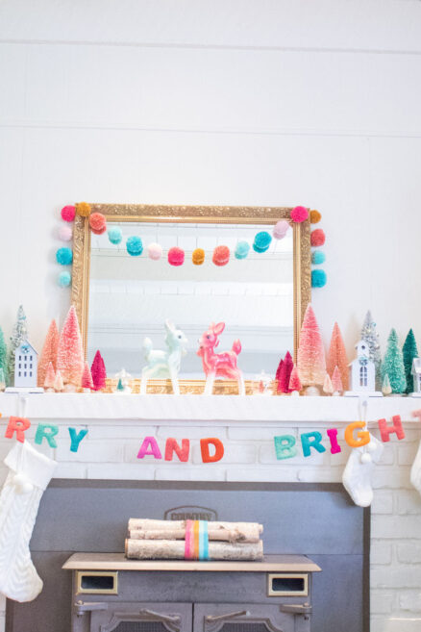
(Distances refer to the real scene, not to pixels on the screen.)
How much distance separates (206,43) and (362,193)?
988mm

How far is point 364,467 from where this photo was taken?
9.72ft

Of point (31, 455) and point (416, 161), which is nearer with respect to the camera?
point (31, 455)

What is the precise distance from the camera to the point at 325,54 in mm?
3482

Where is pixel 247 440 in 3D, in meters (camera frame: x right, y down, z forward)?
(0.16, 0.52, 3.05)

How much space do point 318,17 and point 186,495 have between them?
7.40 ft

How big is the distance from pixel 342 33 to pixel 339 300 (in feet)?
4.08

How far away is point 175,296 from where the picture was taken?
3.19 m

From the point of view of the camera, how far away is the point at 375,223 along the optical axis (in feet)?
11.0

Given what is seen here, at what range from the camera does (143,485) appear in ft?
9.82

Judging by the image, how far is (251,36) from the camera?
3470 mm

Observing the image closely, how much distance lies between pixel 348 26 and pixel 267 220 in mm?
1011

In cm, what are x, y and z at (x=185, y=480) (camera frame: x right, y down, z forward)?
(-11, 69, 301)

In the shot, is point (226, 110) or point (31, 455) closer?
point (31, 455)

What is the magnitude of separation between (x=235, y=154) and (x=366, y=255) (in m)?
0.75

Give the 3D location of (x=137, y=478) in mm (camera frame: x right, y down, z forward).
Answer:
(-305, 682, 3006)

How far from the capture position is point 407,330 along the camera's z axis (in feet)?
10.7

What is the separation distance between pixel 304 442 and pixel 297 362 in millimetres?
346

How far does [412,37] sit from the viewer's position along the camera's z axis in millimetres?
3517

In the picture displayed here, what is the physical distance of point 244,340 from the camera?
3.16 m

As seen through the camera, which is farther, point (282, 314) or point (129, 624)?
point (282, 314)
